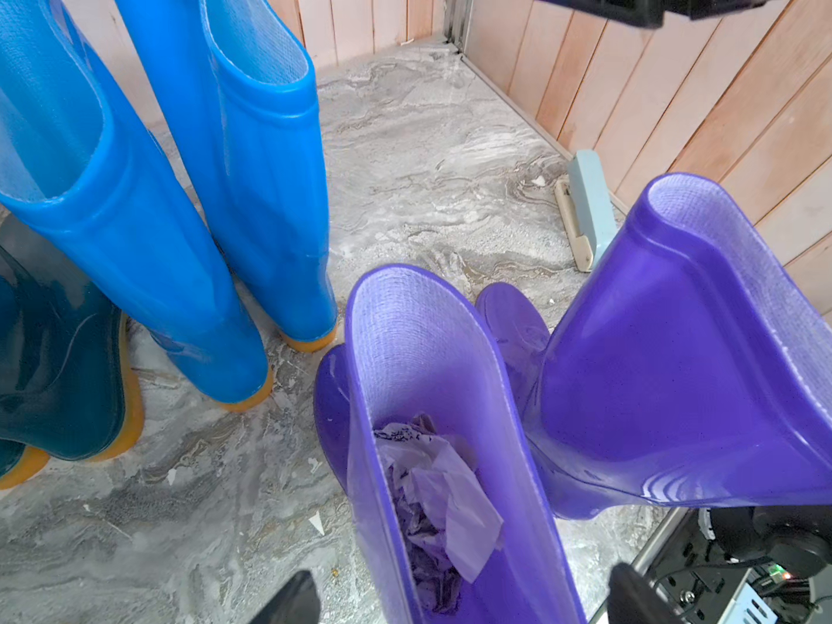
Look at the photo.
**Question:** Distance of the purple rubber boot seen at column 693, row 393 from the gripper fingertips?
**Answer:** ~16.7cm

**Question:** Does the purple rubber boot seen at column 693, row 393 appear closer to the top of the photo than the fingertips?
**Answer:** yes

